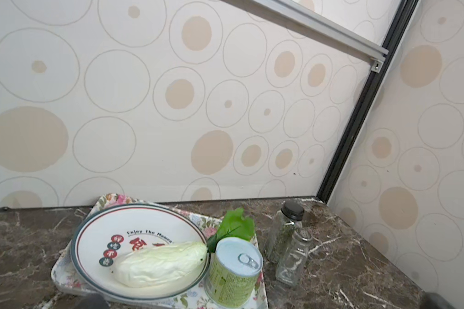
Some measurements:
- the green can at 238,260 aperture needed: 7 cm
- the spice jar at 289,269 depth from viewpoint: 54 cm
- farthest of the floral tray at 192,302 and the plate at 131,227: the plate
